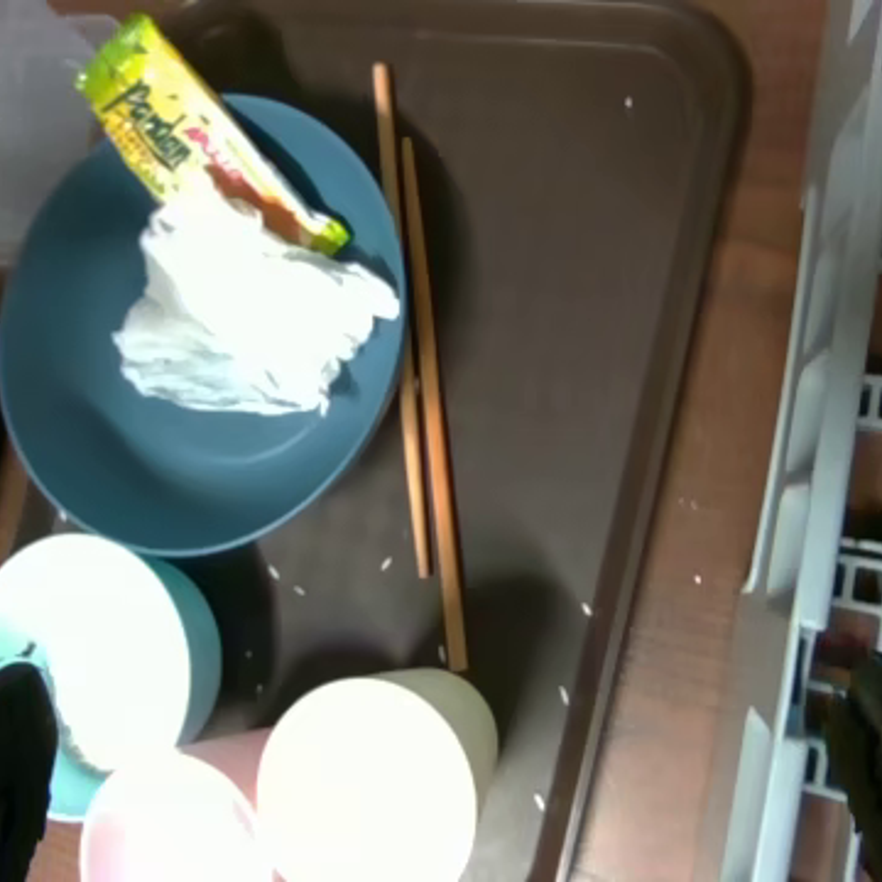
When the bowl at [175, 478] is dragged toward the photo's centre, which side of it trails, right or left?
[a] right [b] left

[b]

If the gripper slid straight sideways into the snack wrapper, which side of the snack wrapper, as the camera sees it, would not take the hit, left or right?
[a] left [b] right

[a]

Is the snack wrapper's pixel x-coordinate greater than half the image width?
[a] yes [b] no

[b]

